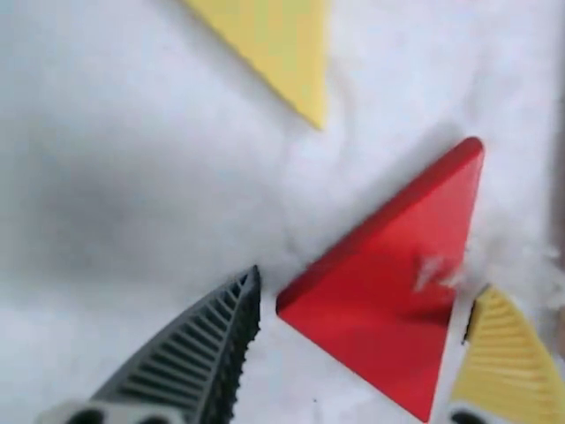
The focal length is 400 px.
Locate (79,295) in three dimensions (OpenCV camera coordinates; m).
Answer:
(-0.060, 0.024, 0.119)

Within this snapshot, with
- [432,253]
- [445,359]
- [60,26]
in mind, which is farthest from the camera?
[445,359]

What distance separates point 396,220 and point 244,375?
7.8 cm

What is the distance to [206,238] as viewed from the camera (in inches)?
4.29

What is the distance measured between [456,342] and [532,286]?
0.092 ft

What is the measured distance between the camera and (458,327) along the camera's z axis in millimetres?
123

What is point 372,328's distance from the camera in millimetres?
115

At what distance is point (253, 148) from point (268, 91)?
0.046 feet

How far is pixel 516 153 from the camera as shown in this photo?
0.320 ft

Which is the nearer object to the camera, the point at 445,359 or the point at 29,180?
the point at 29,180

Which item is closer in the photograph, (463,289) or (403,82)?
(403,82)

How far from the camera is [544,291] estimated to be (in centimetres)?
11.9

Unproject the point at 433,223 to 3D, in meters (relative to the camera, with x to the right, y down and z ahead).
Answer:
(0.038, 0.003, 0.100)

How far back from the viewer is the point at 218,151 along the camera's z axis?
97 mm

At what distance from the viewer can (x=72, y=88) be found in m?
0.089

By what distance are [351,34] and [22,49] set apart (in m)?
0.070

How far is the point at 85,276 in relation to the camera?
0.115 metres

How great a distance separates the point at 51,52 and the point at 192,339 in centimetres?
7.0

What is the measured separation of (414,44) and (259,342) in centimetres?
9.6

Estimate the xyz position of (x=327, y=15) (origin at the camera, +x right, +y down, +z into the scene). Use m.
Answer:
(0.009, -0.040, 0.082)

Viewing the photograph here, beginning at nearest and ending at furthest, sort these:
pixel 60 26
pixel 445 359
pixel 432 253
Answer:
pixel 60 26 < pixel 432 253 < pixel 445 359

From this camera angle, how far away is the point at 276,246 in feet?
0.362

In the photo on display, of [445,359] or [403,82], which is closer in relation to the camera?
[403,82]
